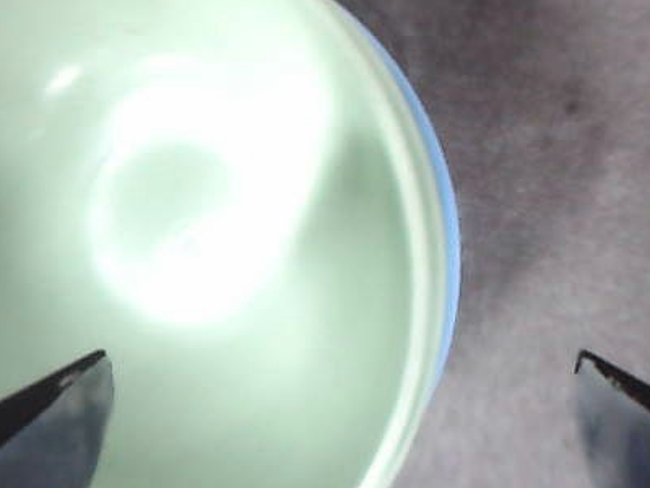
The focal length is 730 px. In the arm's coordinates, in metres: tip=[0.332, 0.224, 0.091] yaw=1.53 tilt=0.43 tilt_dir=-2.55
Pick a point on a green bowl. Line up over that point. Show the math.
Green bowl: at (106, 132)
Spot straight below the gripper: (377, 342)
Error right in the image ≈ -0.081 m
Error up in the image ≈ 0.050 m
Image right, in the arm's axes = (cos(yaw), sin(yaw)) = (cos(1.53), sin(1.53)) = (0.041, 0.999)
Image up, in the arm's axes = (-sin(yaw), cos(yaw)) = (-0.999, 0.041)
Move = error right × image right + error up × image up = -0.081 × (0.041, 0.999) + 0.050 × (-0.999, 0.041) = (-0.053, -0.079) m
Goal = tip + move = (0.332, 0.224) + (-0.053, -0.079) = (0.279, 0.145) m
Distance to move = √((-0.053)² + (-0.079)²) = 0.095 m
Lined up before the move (within 0.02 m)? 0.095 ≥ 0.02, so no
